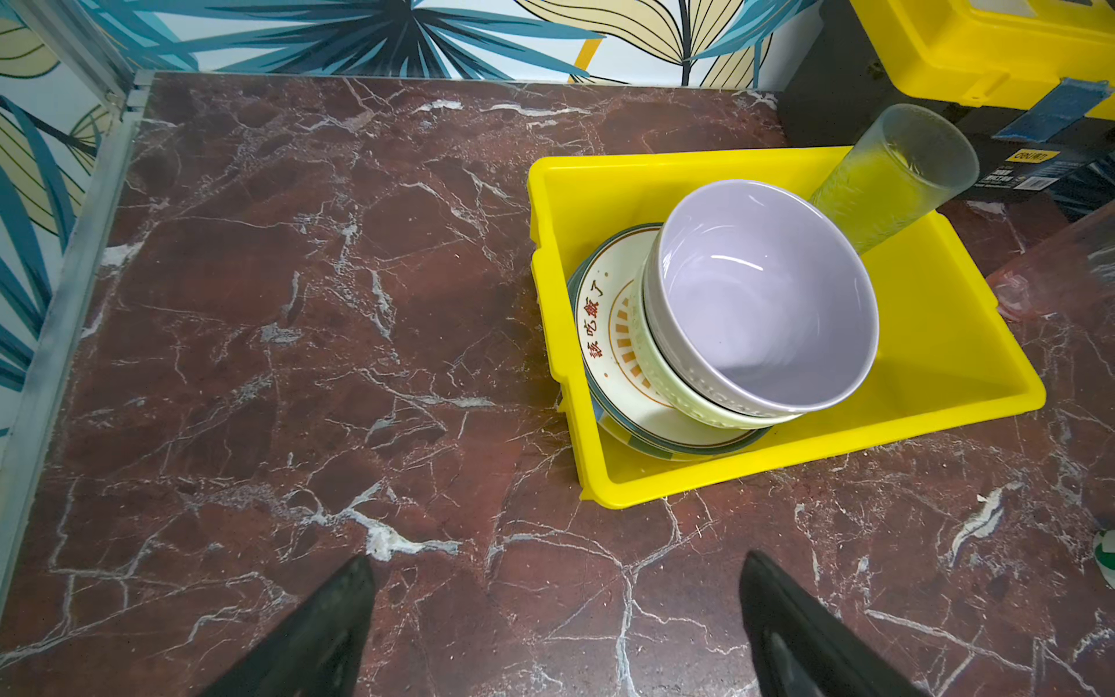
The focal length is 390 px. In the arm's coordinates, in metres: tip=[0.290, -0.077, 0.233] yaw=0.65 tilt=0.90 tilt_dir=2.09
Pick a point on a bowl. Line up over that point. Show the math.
Bowl: pixel (756, 284)
Where the gripper would land: (503, 548)
Gap right in the image ≈ 0.186 m
Gap up in the image ≈ 0.178 m
Image right, in the arm's axes = (cos(yaw), sin(yaw)) = (cos(0.65), sin(0.65)) = (0.796, 0.605)
Image up, in the arm's axes = (-sin(yaw), cos(yaw)) = (-0.605, 0.796)
Move = gap right × image right + gap up × image up = 0.186 × (0.796, 0.605) + 0.178 × (-0.605, 0.796) = (0.040, 0.254) m
Target = tip + move = (0.290, -0.077) + (0.040, 0.254) = (0.330, 0.177) m
Length of the move = √(0.040² + 0.254²) = 0.257 m
Lined up before the move (within 0.02 m)? 0.257 ≥ 0.02, so no
